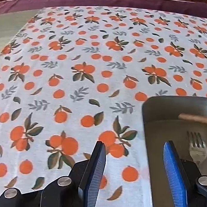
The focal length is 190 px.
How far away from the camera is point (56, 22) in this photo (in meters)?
0.510

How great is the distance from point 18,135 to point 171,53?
0.358m

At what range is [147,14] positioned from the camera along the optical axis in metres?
0.552

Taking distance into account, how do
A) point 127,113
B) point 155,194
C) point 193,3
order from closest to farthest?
point 155,194 → point 127,113 → point 193,3

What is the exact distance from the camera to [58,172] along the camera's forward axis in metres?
0.224

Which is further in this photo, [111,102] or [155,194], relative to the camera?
[111,102]

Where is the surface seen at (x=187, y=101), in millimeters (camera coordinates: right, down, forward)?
(116, -2, 237)

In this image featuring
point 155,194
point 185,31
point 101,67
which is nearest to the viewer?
point 155,194

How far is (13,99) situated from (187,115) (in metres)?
0.293

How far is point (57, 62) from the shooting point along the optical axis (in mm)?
373

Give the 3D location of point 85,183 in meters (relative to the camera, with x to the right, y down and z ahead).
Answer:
(-0.010, 0.038, 0.082)

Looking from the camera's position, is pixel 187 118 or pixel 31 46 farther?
pixel 31 46

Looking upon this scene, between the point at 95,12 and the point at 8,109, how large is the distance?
423 millimetres

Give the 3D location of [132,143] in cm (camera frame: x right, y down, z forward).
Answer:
(3.9, 5.6, 25.0)

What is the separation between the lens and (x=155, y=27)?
48.8 cm

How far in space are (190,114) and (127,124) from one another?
9.5cm

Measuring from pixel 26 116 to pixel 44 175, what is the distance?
0.105 m

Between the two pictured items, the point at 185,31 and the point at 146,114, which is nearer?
the point at 146,114

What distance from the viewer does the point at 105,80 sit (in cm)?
33.4

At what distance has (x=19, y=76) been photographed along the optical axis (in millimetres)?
349

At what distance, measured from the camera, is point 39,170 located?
226 mm

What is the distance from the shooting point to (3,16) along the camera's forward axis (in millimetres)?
597

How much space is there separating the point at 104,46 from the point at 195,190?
383 millimetres
